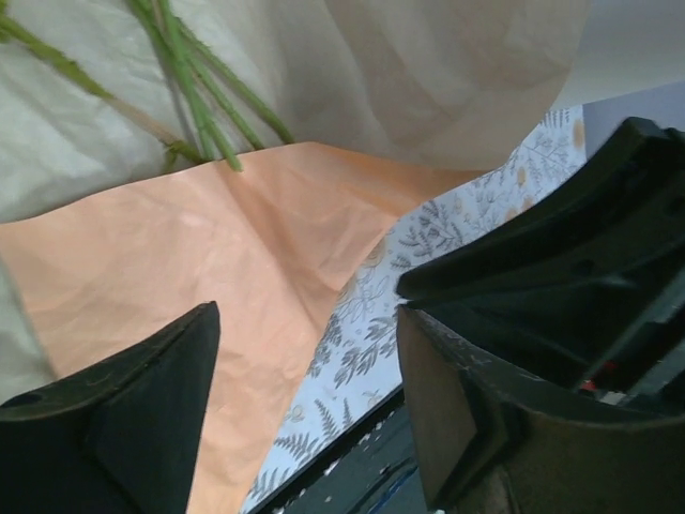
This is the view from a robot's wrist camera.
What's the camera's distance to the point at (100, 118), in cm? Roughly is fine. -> Approximately 20 cm.
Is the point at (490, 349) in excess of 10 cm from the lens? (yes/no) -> Yes.
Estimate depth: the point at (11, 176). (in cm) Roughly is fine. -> Approximately 17 cm.
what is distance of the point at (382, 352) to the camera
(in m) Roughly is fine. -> Approximately 0.35 m.
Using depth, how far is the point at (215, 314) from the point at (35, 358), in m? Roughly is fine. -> Approximately 0.09 m.
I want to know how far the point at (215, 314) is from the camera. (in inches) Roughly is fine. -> Approximately 6 in.
